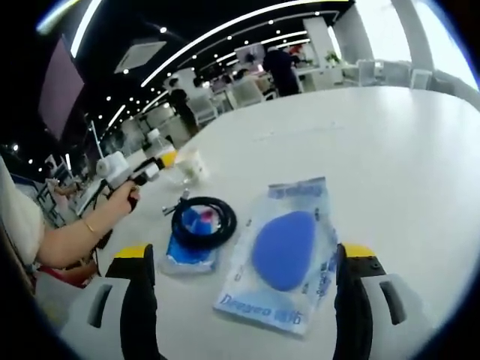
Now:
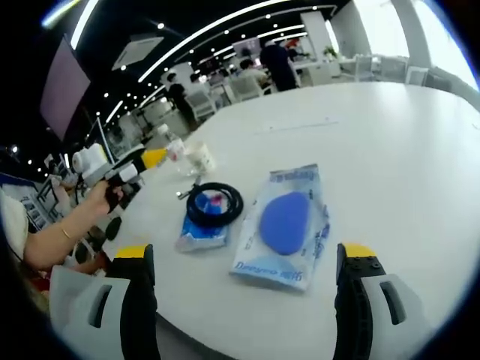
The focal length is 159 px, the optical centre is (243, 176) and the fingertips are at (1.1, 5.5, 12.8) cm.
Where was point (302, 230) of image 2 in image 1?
[305, 260]
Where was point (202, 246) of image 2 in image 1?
[187, 271]
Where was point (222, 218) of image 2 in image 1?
[210, 240]
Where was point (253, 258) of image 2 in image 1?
[243, 292]
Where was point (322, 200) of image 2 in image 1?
[330, 222]
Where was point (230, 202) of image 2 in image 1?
[221, 221]
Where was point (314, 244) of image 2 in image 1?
[319, 278]
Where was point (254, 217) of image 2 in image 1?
[247, 240]
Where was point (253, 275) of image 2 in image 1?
[241, 315]
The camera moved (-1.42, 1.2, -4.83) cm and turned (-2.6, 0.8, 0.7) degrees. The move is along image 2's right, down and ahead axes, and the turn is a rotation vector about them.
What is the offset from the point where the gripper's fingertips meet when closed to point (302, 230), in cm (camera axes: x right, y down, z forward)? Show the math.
Same point in image 1: (305, 260)
Lens distortion: too large to triangulate
Depth ≈ 20.8 cm
Right of the camera ≈ 8.4 cm
Down from the camera ≈ 7.8 cm
Offset = (right, down, depth) - fingertips = (8.4, 7.8, 20.8) - (1.1, 5.5, 12.8) = (7.3, 2.3, 8.0) cm
Between the fingers? no
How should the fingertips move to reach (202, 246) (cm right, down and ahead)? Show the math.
Same point in image 1: (187, 271)
Lens distortion: too large to triangulate
Depth ≈ 24.3 cm
Right of the camera ≈ -6.9 cm
Down from the camera ≈ 11.7 cm
Offset = (right, down, depth) - fingertips = (-6.9, 11.7, 24.3) - (1.1, 5.5, 12.8) = (-8.0, 6.2, 11.5) cm
Between the fingers? no
